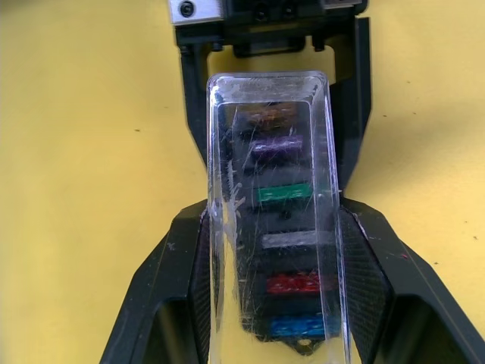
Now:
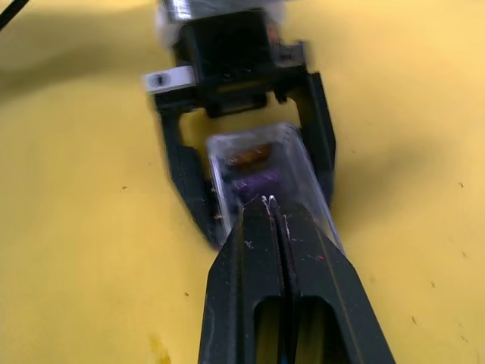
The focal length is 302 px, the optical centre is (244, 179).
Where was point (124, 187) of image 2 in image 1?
[144, 127]
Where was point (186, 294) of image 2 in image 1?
hidden
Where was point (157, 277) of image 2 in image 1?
hidden
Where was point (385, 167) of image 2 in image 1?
[415, 135]
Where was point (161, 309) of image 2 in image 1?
hidden
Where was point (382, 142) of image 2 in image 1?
[418, 106]
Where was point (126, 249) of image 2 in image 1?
[145, 190]
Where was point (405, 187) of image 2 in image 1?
[432, 159]
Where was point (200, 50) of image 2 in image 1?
out of view
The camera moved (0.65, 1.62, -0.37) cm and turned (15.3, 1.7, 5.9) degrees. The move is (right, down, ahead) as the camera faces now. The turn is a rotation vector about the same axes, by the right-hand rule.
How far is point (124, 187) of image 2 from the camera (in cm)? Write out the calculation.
In image 1: (144, 127)
Lens distortion: small
With the camera's turn undone = (144, 127) rotated by (-15.3, -1.7, -5.9) degrees = (134, 219)
Parallax in y = 219 − 187 = 32 px
Pixels from centre = 219 − 179 = 40 px
Depth = (focal length × move down − pixels from centre × move ahead) ÷ parallax = (302 × 1.62 − 40 × (-0.37)) ÷ 32 = (489.24 − (-14.8)) ÷ 32 = 504.04 ÷ 32 = 15.8 cm
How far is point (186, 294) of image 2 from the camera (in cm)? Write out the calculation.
In image 1: hidden, so can't triangulate
Depth ≈ 13.8 cm
